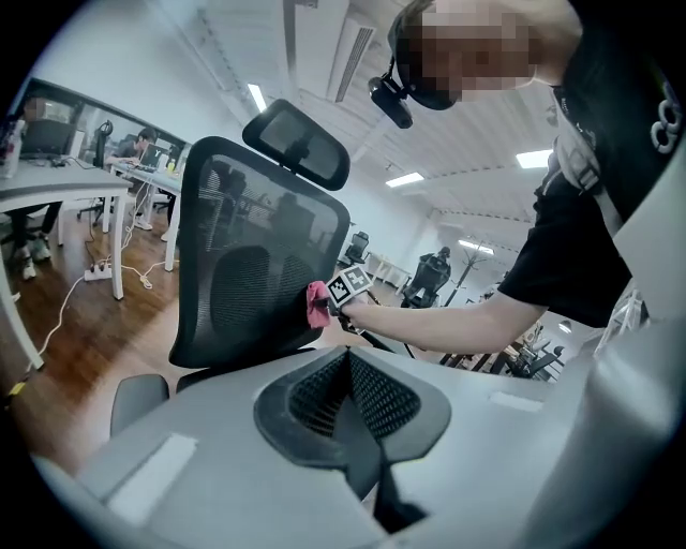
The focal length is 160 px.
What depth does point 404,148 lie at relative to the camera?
8.145 feet

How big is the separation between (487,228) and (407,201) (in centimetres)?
208.3

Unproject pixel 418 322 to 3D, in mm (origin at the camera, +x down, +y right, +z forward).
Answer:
(95, 138, 284)

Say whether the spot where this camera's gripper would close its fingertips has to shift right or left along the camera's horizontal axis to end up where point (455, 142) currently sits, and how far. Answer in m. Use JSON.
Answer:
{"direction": "right", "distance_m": 1.543}

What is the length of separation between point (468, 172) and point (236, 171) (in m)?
3.228

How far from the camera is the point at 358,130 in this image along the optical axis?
8.403 ft

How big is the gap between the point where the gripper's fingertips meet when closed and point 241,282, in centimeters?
31.9

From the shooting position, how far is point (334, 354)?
97 millimetres

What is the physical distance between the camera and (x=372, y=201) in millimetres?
3913

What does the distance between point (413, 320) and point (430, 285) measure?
87.90 inches

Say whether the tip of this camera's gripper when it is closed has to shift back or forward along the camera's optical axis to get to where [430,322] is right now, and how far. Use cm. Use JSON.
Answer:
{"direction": "forward", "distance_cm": 16.1}

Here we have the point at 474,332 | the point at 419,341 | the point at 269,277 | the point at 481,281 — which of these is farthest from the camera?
the point at 481,281

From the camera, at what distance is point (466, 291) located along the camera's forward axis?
13.625ft

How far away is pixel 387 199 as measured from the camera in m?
3.946

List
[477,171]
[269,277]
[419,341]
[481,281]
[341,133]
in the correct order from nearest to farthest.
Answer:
[419,341], [269,277], [477,171], [341,133], [481,281]

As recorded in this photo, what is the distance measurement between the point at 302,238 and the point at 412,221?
4423mm

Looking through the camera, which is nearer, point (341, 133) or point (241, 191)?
point (241, 191)

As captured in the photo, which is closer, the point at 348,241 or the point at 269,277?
the point at 269,277

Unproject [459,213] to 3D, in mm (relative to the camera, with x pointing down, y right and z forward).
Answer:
(-1531, 3018, 3668)

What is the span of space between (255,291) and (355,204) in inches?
156.21

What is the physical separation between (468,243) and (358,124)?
13.129 feet

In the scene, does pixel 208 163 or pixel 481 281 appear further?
pixel 481 281

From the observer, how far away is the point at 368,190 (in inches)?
150.17

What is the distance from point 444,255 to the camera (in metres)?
2.188

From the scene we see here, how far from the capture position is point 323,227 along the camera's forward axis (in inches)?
18.81

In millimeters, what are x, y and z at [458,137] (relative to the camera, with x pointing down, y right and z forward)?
(-1815, 1528, 1559)

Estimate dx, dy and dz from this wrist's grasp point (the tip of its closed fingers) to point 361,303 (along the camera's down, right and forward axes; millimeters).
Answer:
(22, 30, 263)
